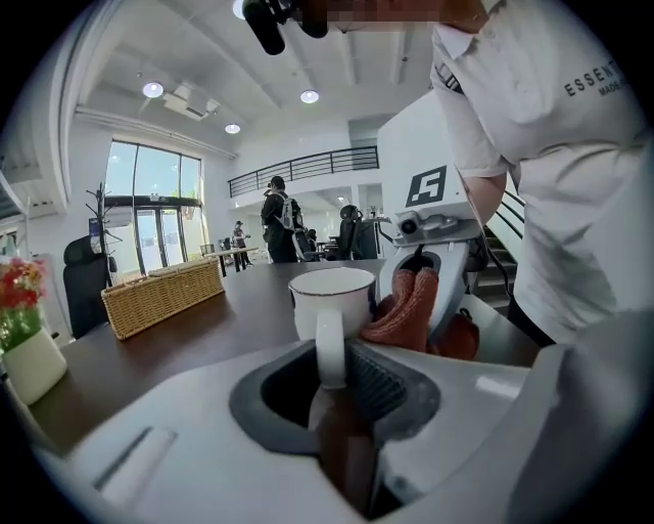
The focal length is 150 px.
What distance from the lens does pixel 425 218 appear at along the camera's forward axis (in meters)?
0.148

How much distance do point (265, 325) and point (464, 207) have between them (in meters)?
0.303

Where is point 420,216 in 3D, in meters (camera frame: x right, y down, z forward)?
(0.102, -0.051, 0.150)

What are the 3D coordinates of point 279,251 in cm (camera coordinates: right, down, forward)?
(-64.1, -15.1, 198.5)

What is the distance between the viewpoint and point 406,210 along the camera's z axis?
6.36 inches

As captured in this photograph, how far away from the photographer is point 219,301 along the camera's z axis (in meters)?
0.333

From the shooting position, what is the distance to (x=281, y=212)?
180.1 cm

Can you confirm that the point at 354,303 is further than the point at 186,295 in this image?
No

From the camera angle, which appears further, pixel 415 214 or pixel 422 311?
pixel 415 214

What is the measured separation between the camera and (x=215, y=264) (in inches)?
14.99

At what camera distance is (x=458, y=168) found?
11.3cm

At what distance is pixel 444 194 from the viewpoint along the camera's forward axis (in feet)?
0.407

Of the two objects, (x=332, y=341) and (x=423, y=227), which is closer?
(x=332, y=341)

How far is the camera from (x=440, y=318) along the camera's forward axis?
0.095 m

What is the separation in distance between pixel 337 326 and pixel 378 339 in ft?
0.095

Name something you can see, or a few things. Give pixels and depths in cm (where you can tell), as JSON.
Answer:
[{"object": "table rise tall windows", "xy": [154, 205]}, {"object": "person", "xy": [276, 219]}, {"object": "railed balcony", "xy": [306, 166]}, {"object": "handle", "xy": [329, 343], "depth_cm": 9.3}, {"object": "coat stand", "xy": [99, 219]}]

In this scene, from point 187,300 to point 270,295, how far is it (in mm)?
208

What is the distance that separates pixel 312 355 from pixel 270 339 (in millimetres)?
141
